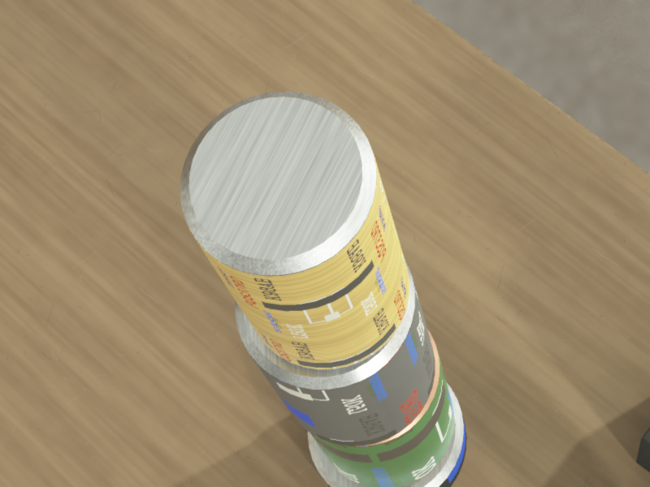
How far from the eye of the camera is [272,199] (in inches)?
19.26

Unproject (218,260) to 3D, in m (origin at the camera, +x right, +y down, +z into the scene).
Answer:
(-0.035, 0.005, 0.489)

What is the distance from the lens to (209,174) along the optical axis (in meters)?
0.496

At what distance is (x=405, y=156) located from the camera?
35.44 inches

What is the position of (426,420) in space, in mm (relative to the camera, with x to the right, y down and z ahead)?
(48, 84, 710)

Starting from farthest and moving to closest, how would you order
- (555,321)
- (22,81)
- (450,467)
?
1. (22,81)
2. (555,321)
3. (450,467)

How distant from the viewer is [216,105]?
93.1cm

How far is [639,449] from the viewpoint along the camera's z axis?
0.784m

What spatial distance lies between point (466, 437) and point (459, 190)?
0.488 feet

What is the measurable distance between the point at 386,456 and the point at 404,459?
2.0cm

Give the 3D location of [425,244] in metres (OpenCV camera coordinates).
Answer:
(0.059, 0.001, 0.879)

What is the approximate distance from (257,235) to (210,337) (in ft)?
1.311

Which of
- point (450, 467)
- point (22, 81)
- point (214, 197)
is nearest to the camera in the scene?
point (214, 197)

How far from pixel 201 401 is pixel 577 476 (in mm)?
218

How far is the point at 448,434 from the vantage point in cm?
77.9

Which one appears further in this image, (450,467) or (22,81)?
(22,81)

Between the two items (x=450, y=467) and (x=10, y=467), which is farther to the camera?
(x=10, y=467)

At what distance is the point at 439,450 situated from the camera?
77.6 centimetres

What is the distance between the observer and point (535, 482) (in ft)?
2.694

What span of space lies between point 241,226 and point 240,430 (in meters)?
0.386

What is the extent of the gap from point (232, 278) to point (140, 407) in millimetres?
384

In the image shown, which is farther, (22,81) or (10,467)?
(22,81)

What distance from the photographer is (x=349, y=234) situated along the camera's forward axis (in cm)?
48.4
